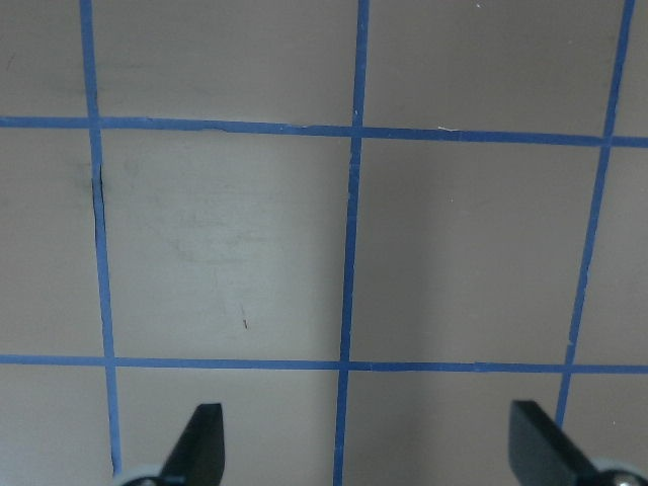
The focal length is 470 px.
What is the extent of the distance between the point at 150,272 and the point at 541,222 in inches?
15.29

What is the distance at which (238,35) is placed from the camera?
1.359 feet

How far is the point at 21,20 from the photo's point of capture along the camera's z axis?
40.5cm

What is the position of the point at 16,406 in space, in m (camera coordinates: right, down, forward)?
(-0.326, 0.172, 0.487)

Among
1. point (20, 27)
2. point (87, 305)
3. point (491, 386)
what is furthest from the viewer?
point (491, 386)

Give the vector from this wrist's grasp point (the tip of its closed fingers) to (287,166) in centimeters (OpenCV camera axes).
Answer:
(-5.1, -13.0, 28.1)

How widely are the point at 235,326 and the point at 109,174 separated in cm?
18.9

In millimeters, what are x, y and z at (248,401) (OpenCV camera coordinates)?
(-85, 168, 495)

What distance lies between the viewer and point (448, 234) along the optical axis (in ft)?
1.517

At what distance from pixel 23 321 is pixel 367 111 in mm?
396

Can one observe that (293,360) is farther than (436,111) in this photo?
Yes

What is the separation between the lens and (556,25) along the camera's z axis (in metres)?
0.422

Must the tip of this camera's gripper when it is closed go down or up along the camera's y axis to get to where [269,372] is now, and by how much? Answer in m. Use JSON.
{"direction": "down", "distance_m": 0.077}

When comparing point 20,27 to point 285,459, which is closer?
point 20,27

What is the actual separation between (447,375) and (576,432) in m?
0.167

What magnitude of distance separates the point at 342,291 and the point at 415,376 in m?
0.123

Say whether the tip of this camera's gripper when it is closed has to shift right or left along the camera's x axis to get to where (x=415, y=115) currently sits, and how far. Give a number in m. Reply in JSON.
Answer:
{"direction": "right", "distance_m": 0.069}

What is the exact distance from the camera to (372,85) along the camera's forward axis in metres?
0.428

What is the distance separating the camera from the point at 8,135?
0.426 metres

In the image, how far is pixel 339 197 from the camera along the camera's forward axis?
0.450 meters

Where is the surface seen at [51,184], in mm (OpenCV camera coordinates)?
(-260, -54, 437)

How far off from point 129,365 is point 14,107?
267 mm

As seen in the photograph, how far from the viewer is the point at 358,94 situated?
429 millimetres

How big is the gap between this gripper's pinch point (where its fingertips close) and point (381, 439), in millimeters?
388

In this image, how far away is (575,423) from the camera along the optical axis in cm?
51.6

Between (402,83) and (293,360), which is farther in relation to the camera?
(293,360)

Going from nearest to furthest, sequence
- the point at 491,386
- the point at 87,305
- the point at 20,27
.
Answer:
the point at 20,27 → the point at 87,305 → the point at 491,386
